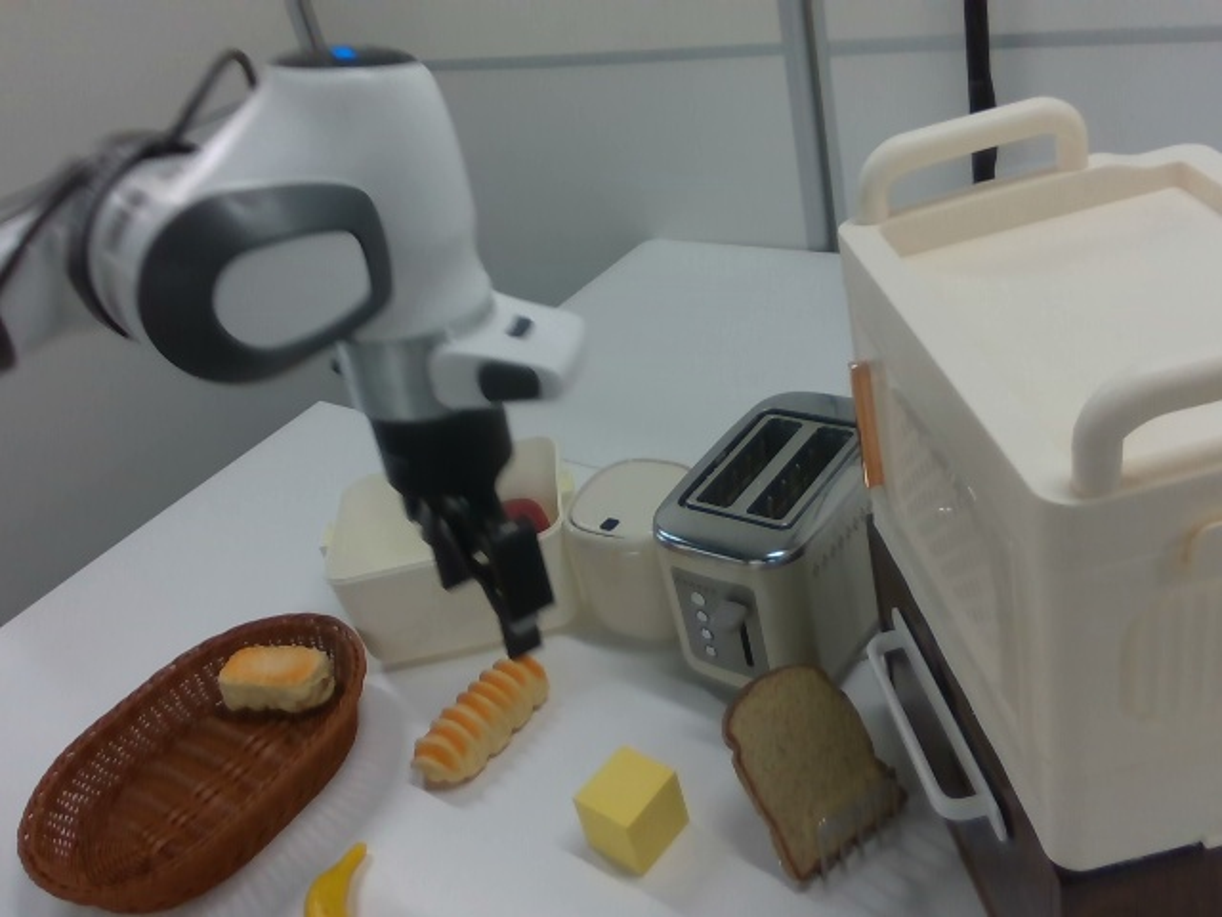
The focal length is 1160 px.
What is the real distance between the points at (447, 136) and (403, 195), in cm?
4.0
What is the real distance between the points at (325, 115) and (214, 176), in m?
0.055
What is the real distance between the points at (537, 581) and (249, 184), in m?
0.260
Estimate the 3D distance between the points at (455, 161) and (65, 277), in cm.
19.7
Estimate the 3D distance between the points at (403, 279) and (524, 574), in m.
0.173
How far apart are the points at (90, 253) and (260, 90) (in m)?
0.107
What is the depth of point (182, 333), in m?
0.494
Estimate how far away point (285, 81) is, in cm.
51.1
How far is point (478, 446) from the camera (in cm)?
62.3
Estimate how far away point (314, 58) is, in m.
0.515
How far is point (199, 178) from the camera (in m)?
0.496
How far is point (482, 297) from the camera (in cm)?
59.6
